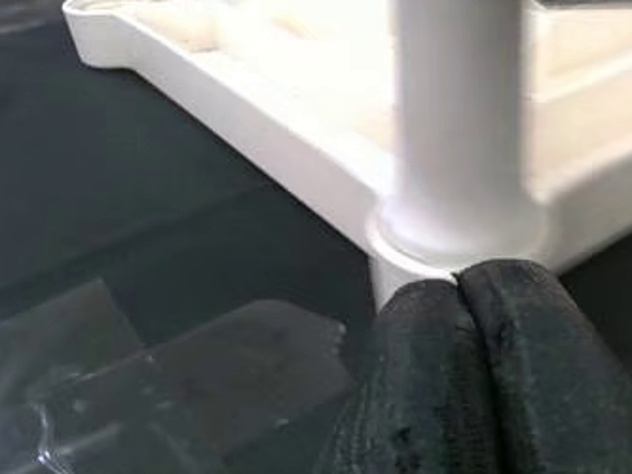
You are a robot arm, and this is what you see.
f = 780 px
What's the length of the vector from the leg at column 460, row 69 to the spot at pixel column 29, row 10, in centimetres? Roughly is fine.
About 46 cm, straight-line.
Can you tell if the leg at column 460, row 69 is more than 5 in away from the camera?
yes
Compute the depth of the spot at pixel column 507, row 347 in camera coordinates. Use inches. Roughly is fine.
I'd estimate 3 in.
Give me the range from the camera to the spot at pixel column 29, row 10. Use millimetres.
Looks like 557 mm.
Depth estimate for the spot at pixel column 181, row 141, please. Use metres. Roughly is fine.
Around 0.37 m.
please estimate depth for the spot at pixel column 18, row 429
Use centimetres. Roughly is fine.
23 cm or so.
